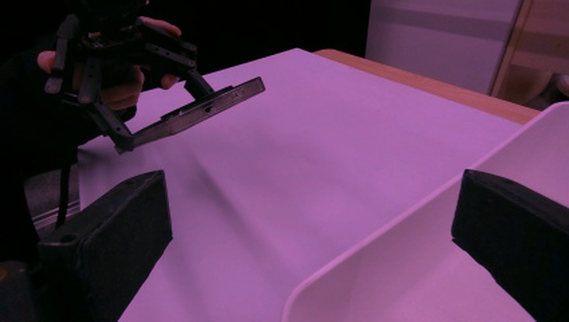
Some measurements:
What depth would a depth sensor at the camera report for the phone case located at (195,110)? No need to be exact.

17 centimeters or so.

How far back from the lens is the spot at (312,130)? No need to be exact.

The spot at (312,130) sits about 40 centimeters away.

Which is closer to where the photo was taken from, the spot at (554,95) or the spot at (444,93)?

The spot at (444,93), by the look of it.

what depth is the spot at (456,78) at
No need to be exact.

Close to 143 centimeters.

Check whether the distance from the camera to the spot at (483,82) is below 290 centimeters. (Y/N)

Y

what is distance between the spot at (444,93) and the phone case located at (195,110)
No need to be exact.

About 46 centimeters apart.

